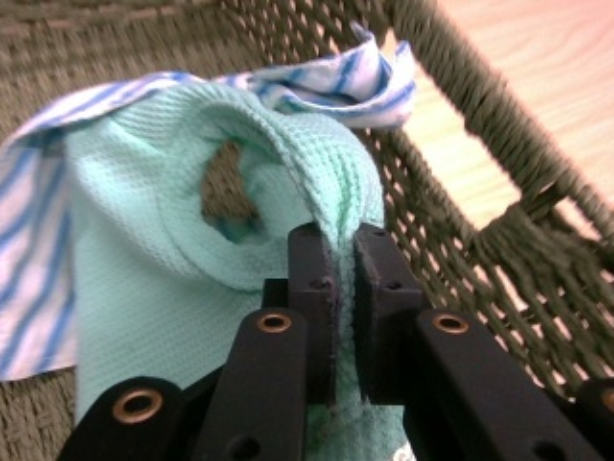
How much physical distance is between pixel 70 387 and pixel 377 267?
146 millimetres

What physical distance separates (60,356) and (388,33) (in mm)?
180

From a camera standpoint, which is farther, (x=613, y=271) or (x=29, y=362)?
(x=29, y=362)

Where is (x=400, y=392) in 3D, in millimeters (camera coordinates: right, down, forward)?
(18, 31, 80)

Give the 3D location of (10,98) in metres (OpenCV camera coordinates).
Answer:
(-0.158, -0.070, 0.218)

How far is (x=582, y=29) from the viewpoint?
0.38 m

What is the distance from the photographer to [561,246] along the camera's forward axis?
0.409 ft

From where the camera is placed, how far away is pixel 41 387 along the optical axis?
162 millimetres

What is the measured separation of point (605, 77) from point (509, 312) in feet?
1.02

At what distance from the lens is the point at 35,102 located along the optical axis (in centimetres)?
22.0

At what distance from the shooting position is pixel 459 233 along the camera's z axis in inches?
6.36

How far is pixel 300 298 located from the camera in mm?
78

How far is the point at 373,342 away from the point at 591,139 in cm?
31.9

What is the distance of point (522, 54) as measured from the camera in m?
0.34

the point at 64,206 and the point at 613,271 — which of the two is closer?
the point at 613,271

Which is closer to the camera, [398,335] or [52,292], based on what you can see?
[398,335]

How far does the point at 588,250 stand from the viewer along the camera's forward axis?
11.7 cm
